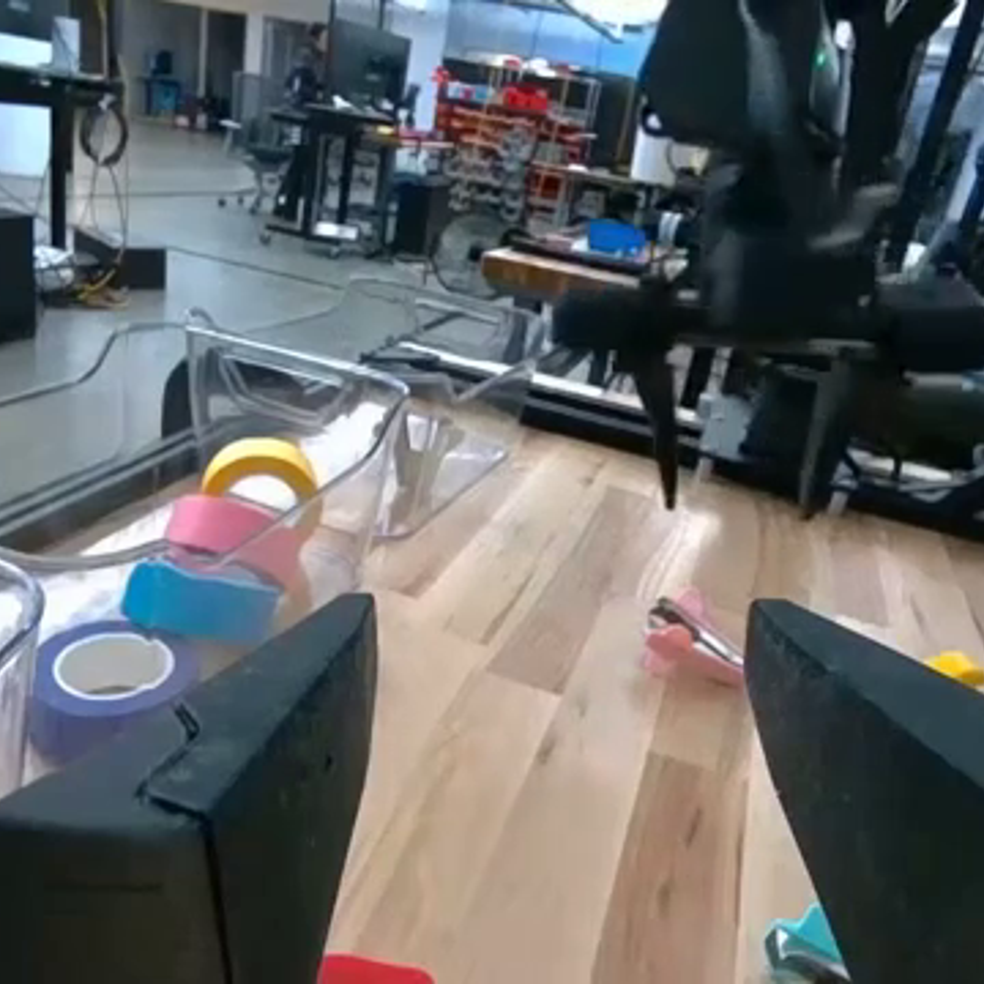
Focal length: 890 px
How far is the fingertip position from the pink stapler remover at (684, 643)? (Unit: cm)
roughly 36.9 cm

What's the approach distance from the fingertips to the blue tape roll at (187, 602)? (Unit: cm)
About 22.9 cm along the axis.

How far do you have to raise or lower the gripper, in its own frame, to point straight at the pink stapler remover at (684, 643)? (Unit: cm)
The up/down move of the end effector in its own frame that lines it up with the pink stapler remover at (684, 643) is 17.3 cm down.

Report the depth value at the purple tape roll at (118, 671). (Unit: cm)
The purple tape roll at (118, 671) sits about 33.4 cm away.

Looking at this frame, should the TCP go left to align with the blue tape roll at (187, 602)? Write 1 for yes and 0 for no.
1

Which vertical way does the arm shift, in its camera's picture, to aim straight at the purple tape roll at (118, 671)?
The gripper should go down.

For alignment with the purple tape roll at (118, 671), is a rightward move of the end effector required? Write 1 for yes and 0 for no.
0

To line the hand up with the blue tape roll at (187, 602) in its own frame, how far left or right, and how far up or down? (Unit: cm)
To center the blue tape roll at (187, 602) on the tool axis, the gripper moves 13.4 cm left and 10.8 cm down.

